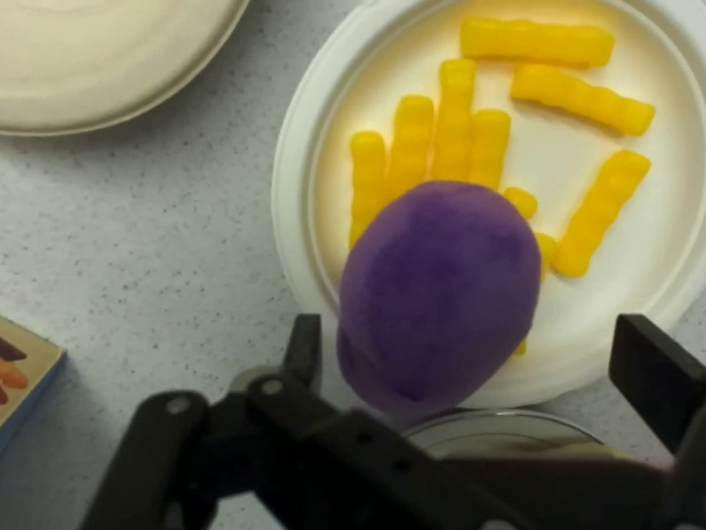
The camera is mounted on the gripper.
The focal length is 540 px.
Tell me the distance from the viewpoint to the white plate at (x=665, y=242). [cm] 21.3 centimetres
Tell me if the spot at (x=399, y=299) is farther away than the spot at (x=361, y=188). True or false? False
distance camera the spot at (x=40, y=480)
[cm] 25.5 centimetres
Judge whether the spot at (x=15, y=213) lies more than 40 centimetres away from the camera. True or false? False
Q: distance between the spot at (x=361, y=188) and the white plate at (x=665, y=242) in cm? 12.3 centimetres
Which object lies further away from the lens, the spot at (x=663, y=150) or the spot at (x=297, y=353)? The spot at (x=663, y=150)
depth from camera for the spot at (x=479, y=194)
[cm] 15.8 centimetres
How long would a straight line from the spot at (x=297, y=353) to the spot at (x=663, y=150) be in cm? 16.2 centimetres
